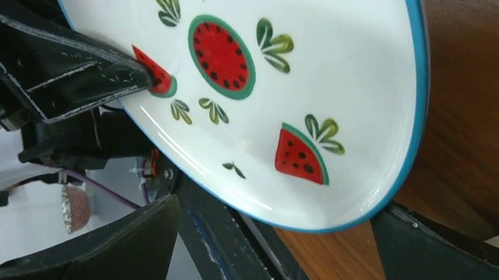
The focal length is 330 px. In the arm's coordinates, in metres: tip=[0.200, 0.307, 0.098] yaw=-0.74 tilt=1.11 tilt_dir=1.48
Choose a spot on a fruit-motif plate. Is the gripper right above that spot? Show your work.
Fruit-motif plate: pixel (287, 60)
Where the gripper would land: (315, 194)
Gap right in the picture ~ 0.017 m (measured in the arm's xy plane; from this camera angle, the point appears left of the landing spot)
Gap up in the picture ~ 0.059 m
Picture right, in the arm's axes = (cos(yaw), sin(yaw)) = (cos(-0.74), sin(-0.74)) = (0.738, -0.674)
Picture up, in the arm's axes = (-sin(yaw), cos(yaw)) = (0.674, 0.738)
Move = gap right * picture right + gap up * picture up = 0.017 * (0.738, -0.674) + 0.059 * (0.674, 0.738) = (0.052, 0.032) m
Target = tip + move = (0.200, 0.307) + (0.052, 0.032) = (0.252, 0.339) m
Distance to move = sqrt(0.052**2 + 0.032**2) = 0.061 m
Lined up (within 0.02 m)? 0.061 >= 0.02, so no
